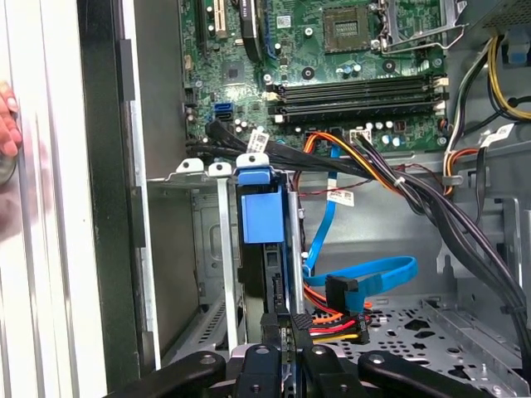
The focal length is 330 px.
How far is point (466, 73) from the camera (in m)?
0.307
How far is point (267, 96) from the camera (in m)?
0.296
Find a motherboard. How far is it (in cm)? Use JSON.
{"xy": [284, 68], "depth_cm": 31.3}
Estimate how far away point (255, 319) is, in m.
0.183
